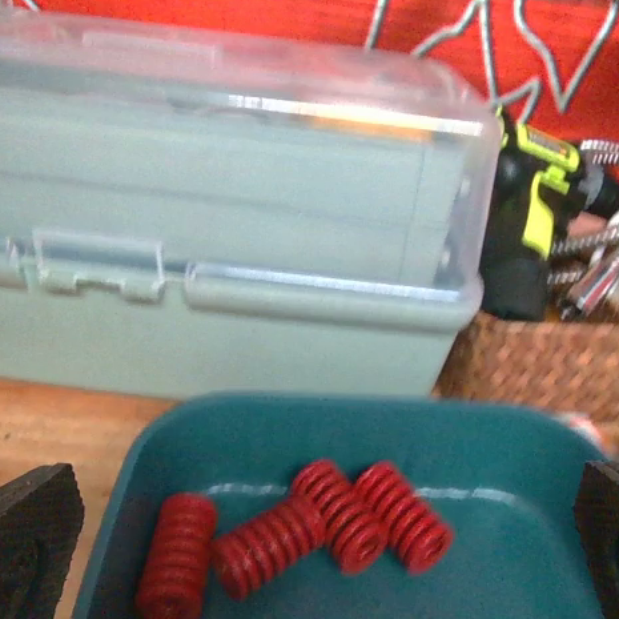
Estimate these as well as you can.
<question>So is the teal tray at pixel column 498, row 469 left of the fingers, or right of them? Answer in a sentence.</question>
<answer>Measured against the claw, the teal tray at pixel column 498, row 469 lies right.</answer>
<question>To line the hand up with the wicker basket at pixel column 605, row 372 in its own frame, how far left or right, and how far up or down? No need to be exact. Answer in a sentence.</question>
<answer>The in-plane displacement from the gripper axis to the wicker basket at pixel column 605, row 372 amounts to 186mm to the right and 118mm down.</answer>
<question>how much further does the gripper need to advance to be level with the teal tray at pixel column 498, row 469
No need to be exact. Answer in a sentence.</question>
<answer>Along the gripper's pointing direction, the teal tray at pixel column 498, row 469 lies ahead of the fingertips by 163mm.</answer>
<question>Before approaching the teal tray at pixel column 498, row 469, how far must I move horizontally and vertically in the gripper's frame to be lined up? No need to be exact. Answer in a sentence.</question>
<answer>The sideways and vertical offset from the gripper's axis to the teal tray at pixel column 498, row 469 is 101mm to the right and 147mm down.</answer>
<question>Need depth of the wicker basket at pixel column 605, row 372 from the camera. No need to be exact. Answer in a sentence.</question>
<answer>Measured from the camera, the wicker basket at pixel column 605, row 372 is 346mm away.</answer>
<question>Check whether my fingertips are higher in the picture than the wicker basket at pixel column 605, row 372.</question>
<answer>No.</answer>
